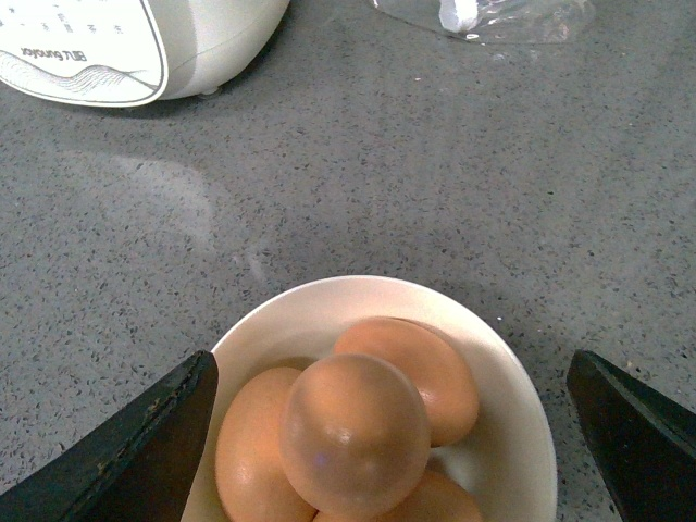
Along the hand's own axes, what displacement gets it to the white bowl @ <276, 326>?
left 1.4 inches / down 1.2 inches / forward 2.0 inches
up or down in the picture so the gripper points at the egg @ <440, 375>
down
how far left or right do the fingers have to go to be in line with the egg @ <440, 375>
right 1 inch
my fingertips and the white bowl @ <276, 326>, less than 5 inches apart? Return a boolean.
true
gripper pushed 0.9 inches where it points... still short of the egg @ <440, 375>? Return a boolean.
true
